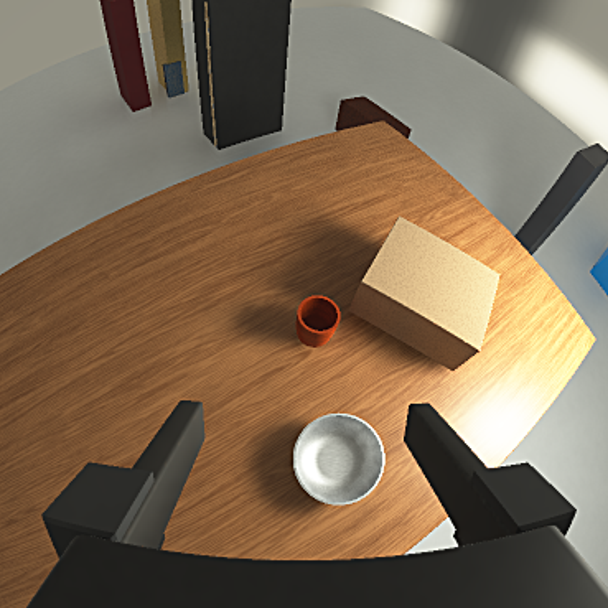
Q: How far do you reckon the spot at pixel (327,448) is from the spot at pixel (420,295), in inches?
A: about 9.7 inches
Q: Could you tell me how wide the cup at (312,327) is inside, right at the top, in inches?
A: about 2.0 inches
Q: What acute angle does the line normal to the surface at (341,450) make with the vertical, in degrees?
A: about 0 deg
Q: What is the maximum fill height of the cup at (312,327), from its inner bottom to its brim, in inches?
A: about 1.9 inches
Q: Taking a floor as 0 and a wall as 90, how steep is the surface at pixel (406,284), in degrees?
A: about 0 deg
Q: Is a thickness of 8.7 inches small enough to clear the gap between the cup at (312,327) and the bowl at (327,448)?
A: no
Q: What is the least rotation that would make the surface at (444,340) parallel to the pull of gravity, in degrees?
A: about 1 deg
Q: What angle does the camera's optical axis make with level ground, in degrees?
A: about 59 deg
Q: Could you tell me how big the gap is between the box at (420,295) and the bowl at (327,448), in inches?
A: about 6.0 inches
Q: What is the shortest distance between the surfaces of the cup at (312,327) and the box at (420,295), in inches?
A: about 1.5 inches
